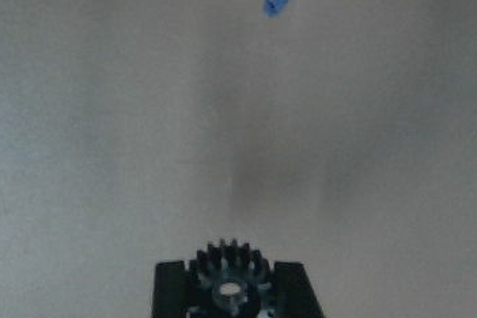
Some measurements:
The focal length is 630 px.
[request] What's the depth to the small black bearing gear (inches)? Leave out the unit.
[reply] 5.9
